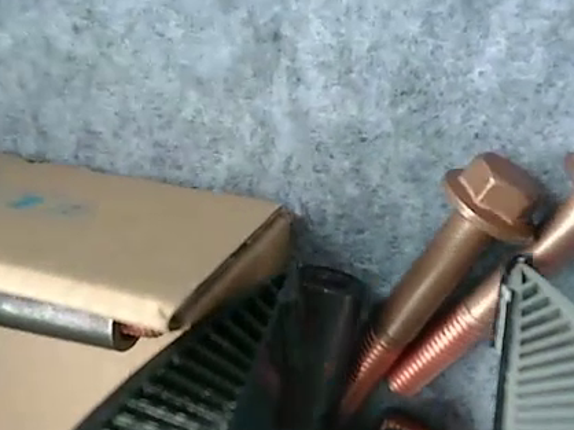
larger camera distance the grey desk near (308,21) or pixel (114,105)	pixel (114,105)
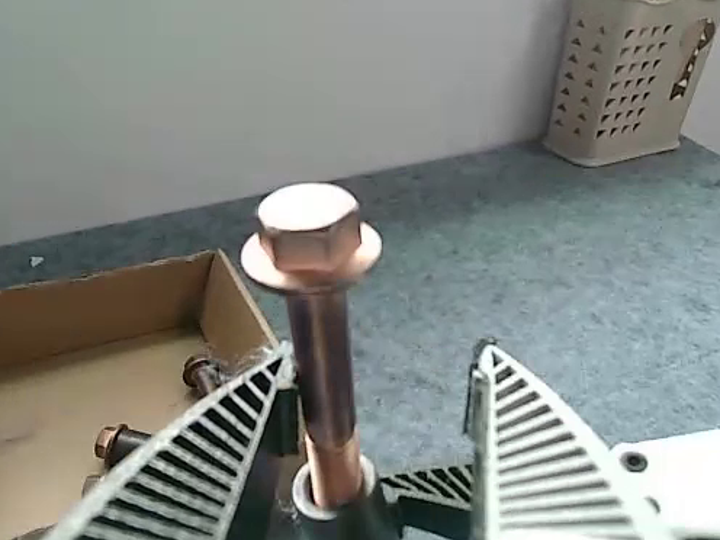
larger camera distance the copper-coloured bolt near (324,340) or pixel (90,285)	pixel (90,285)
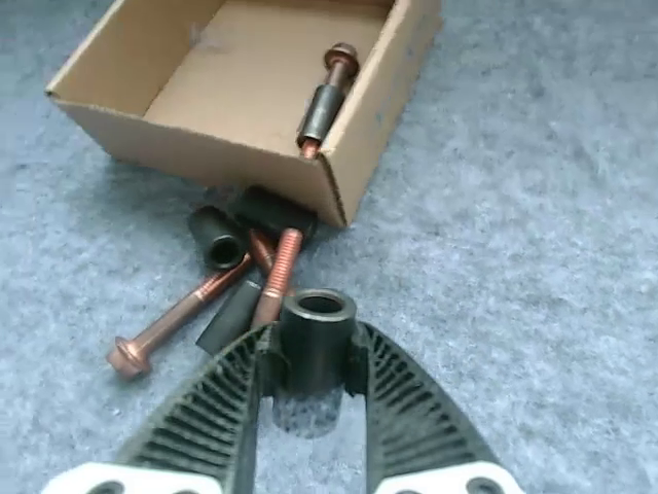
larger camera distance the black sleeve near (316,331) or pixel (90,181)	pixel (90,181)
